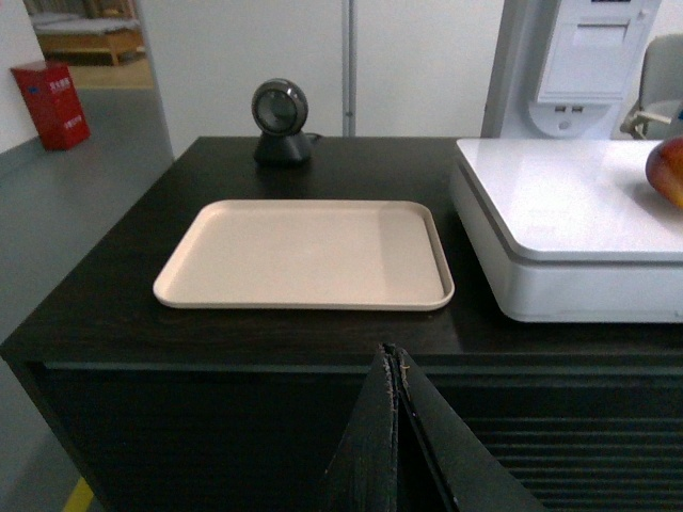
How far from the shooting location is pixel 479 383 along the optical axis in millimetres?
384

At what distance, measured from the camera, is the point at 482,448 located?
0.223ft

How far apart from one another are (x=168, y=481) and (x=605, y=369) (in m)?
0.456

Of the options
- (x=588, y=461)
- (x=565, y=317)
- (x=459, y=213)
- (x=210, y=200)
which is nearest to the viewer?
(x=565, y=317)

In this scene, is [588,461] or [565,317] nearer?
[565,317]

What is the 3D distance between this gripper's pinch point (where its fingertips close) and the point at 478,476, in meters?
0.039

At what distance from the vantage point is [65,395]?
407 millimetres

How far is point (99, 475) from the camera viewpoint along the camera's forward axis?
0.466 metres

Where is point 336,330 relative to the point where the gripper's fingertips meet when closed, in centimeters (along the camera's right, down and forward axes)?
(-2.3, 3.7, 29.6)

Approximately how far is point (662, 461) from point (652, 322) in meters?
0.160

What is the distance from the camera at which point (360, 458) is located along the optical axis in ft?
0.220

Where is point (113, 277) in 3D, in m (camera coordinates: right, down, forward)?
(-0.257, 0.014, 0.462)

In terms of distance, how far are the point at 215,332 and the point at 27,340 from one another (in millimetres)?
167

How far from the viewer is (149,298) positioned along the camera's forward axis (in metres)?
0.435

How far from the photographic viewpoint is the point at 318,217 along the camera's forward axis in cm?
57.0

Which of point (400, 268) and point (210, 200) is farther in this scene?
point (210, 200)

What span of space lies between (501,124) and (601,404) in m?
0.422

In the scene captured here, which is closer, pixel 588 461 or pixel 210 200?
pixel 588 461

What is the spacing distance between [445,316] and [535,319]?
79mm

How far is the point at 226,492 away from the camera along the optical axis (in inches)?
18.39

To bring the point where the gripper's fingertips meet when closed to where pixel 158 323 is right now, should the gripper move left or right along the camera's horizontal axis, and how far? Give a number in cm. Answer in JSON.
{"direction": "left", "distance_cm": 19.1}

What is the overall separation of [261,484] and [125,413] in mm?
160

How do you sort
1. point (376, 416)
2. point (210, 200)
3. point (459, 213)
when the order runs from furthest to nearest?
1. point (210, 200)
2. point (459, 213)
3. point (376, 416)

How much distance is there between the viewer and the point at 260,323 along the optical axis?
404 mm

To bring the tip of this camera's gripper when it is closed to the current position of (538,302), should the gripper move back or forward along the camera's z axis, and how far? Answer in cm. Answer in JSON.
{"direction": "forward", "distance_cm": 26.4}

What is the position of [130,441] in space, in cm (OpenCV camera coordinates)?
(-22.5, 18.0, 43.6)

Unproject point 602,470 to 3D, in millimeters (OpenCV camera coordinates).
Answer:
(262, 216, 447)
